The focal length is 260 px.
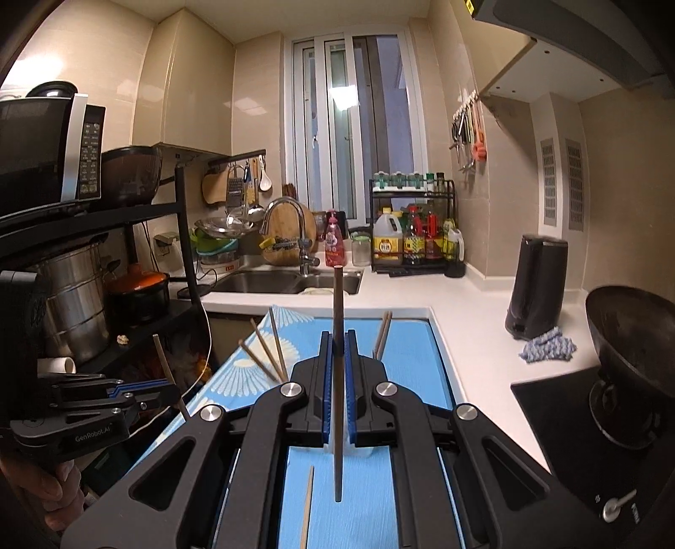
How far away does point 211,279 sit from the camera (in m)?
1.137

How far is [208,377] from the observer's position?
3.078 ft

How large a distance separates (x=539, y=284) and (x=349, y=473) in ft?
1.764

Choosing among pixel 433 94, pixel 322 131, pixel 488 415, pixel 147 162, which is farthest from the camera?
pixel 322 131

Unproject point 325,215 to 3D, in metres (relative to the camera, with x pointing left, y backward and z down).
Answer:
(0.061, -1.338, -0.321)

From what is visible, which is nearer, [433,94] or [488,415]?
[488,415]

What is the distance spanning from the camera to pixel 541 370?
0.385m

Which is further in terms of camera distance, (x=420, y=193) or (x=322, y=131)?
(x=322, y=131)

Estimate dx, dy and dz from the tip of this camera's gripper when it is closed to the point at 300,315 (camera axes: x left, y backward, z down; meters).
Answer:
(0.117, -0.673, 0.084)

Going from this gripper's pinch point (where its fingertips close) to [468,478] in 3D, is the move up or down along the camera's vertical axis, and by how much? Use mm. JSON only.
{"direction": "down", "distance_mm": 17}

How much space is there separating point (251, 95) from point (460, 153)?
47.00 inches

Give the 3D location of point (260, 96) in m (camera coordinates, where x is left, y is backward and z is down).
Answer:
(0.447, -1.192, -1.050)

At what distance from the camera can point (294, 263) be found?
1352mm

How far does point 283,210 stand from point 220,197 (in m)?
0.452

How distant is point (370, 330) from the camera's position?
728mm

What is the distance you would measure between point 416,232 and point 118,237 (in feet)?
4.331

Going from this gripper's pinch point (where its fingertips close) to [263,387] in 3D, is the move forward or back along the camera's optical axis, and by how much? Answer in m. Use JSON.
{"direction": "forward", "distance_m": 0.384}

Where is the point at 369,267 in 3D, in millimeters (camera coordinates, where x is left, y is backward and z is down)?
(-158, -1264, -43)

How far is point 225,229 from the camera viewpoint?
1.178 meters

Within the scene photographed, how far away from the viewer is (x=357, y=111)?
123.6 cm

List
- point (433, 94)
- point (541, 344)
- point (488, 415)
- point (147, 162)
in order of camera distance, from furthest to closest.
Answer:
point (433, 94) → point (147, 162) → point (541, 344) → point (488, 415)

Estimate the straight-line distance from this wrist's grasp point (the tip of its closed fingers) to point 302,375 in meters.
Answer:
0.040

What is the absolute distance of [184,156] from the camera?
1141 millimetres

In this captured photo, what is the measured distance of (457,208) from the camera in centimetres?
110.8

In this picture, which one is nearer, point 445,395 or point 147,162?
point 445,395

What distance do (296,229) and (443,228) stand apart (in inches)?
27.98

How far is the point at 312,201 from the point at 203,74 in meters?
0.987
